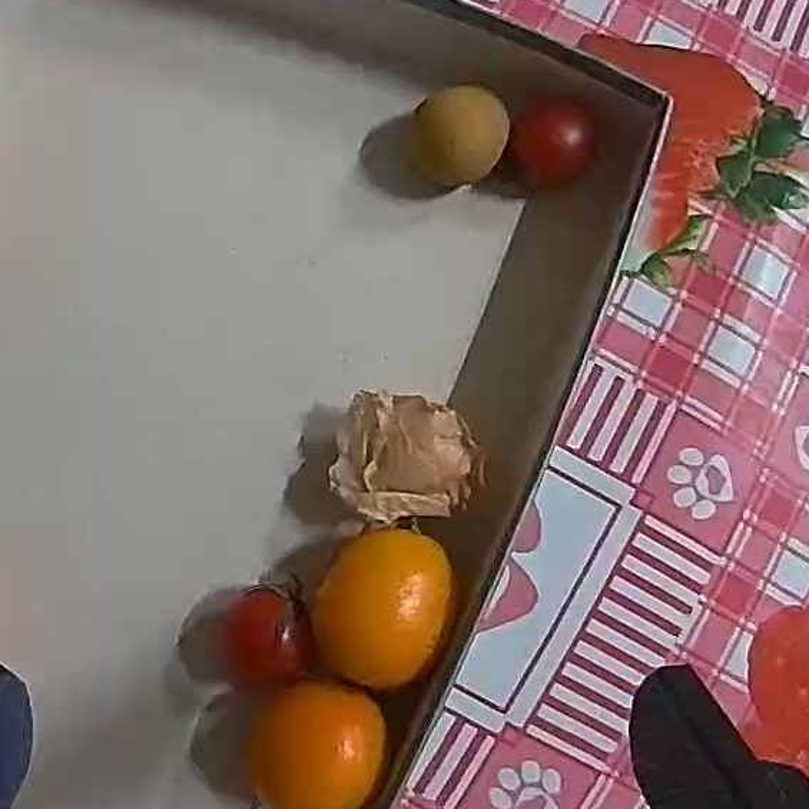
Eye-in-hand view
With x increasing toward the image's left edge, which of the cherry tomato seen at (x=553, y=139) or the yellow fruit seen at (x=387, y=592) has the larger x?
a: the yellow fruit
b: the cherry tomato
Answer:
a
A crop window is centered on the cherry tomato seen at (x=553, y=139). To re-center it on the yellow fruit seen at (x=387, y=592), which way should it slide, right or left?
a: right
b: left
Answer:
b
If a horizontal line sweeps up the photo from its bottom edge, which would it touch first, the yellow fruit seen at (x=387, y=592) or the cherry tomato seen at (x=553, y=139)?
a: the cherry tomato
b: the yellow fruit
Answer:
b
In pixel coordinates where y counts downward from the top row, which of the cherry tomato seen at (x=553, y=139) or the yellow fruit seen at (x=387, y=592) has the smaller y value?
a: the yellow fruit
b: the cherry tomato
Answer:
b
